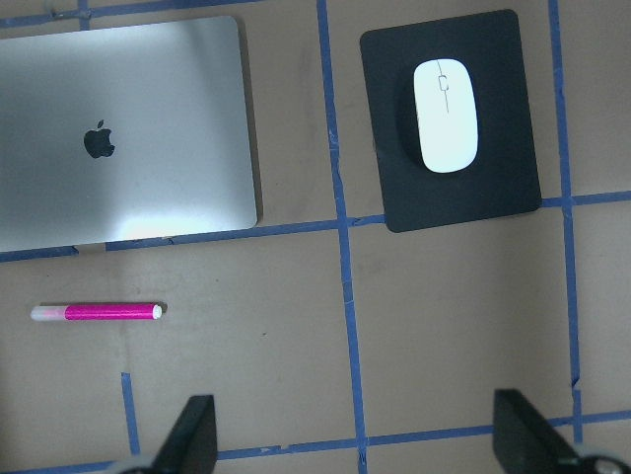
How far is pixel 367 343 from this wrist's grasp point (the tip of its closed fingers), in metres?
0.341

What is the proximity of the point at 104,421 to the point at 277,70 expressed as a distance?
16.49 inches

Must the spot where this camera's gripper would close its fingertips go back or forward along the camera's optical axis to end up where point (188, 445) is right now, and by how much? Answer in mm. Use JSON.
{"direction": "back", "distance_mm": 44}

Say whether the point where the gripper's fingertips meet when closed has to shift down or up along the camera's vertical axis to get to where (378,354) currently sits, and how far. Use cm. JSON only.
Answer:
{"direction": "down", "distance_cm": 6.8}

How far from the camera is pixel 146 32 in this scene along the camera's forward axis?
0.464 metres

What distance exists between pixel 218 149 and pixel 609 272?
435mm

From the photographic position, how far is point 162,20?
46.8 centimetres

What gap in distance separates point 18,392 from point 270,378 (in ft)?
0.904

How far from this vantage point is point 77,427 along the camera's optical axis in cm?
49.9

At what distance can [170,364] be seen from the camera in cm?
49.4

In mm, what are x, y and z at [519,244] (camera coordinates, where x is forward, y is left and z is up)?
(487, -214, -8)

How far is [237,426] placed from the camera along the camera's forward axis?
19.66 inches

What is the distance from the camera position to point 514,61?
47.3 centimetres

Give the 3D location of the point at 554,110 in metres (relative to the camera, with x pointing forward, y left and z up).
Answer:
(0.477, -0.247, 0.132)

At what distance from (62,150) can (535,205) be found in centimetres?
49.5

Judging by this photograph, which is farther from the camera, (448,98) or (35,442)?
(35,442)

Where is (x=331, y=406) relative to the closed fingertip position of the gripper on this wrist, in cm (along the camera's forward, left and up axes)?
(33.8, -0.4, -12.6)

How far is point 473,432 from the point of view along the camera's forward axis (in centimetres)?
50.2

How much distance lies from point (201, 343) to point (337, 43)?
13.56 inches

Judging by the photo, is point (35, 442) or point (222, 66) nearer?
point (222, 66)

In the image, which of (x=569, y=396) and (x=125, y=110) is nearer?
(x=125, y=110)

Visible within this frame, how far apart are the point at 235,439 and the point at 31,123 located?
1.297 feet

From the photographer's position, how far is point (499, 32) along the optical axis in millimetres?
471

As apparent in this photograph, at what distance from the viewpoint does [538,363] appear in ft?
1.631

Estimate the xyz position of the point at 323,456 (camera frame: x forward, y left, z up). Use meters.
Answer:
(0.502, -0.007, -0.240)
